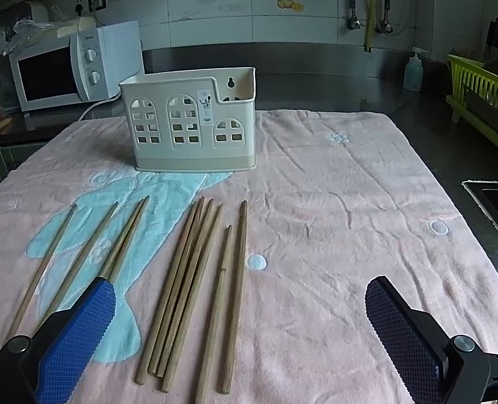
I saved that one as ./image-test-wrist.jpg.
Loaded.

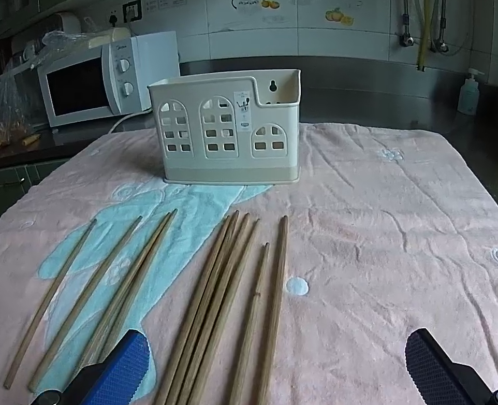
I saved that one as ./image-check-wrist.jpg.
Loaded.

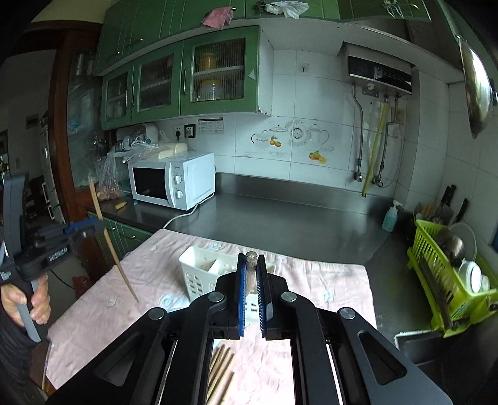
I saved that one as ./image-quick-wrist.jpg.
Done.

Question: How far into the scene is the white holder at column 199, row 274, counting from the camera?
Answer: approximately 36.2 cm

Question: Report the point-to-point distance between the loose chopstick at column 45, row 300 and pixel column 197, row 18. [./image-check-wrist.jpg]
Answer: approximately 113.6 cm

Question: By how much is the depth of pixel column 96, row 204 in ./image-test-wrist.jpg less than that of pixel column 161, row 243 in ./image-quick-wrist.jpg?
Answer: 25.6 cm

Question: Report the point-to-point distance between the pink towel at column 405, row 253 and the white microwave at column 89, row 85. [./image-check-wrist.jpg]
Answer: approximately 101.8 cm

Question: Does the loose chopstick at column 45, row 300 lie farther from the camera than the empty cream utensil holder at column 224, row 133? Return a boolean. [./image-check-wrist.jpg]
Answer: false

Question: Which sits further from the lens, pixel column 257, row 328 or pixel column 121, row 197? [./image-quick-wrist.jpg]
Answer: pixel column 121, row 197

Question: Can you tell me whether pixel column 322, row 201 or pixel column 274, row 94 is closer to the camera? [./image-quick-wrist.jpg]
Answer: pixel column 274, row 94

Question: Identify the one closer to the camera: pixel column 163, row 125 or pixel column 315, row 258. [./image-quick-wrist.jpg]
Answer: pixel column 315, row 258

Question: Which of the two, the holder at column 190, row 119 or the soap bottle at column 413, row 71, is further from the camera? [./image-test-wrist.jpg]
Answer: the soap bottle

